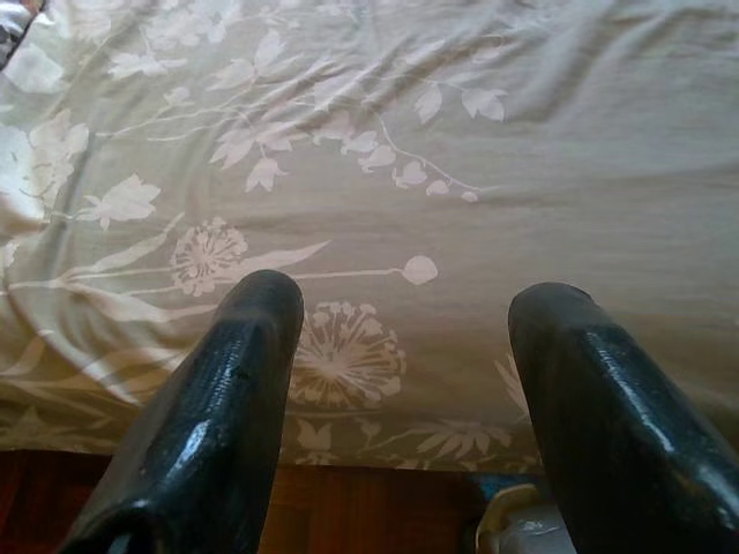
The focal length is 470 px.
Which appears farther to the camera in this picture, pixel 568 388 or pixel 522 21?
pixel 522 21

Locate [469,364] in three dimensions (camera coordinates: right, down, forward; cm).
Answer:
(6.3, 5.6, 29.2)

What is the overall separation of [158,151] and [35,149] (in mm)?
101

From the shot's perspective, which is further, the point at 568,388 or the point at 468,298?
the point at 468,298

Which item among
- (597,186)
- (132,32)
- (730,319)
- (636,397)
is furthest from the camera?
(132,32)

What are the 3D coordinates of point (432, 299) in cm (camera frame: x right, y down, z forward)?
(4.0, 1.5, 29.6)

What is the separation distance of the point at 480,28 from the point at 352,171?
177 millimetres

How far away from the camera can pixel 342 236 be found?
31.9 cm

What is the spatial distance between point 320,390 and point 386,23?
0.316 metres

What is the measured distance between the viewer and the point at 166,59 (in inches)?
16.14

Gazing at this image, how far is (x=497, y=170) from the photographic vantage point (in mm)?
327

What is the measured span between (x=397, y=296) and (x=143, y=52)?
0.328 m

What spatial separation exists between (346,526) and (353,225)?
492 mm

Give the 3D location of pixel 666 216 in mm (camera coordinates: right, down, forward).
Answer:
(194, -39, 298)

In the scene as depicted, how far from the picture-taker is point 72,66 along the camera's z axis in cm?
41.3

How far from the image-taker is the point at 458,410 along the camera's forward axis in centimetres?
31.4

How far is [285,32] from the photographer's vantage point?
412 mm

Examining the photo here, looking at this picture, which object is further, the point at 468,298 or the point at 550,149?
the point at 550,149

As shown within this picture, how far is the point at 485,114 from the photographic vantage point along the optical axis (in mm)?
349

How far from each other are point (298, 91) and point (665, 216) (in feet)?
0.939

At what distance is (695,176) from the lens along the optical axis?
1.009ft

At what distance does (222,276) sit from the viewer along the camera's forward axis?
317 mm

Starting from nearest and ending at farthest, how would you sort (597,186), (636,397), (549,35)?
(636,397) → (597,186) → (549,35)
